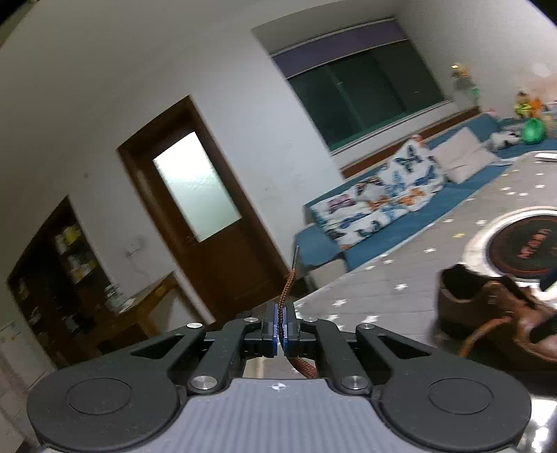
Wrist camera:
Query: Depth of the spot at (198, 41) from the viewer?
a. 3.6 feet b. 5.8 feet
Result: b
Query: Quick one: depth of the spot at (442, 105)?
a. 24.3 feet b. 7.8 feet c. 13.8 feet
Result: b
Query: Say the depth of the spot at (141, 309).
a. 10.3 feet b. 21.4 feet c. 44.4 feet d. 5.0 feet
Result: d
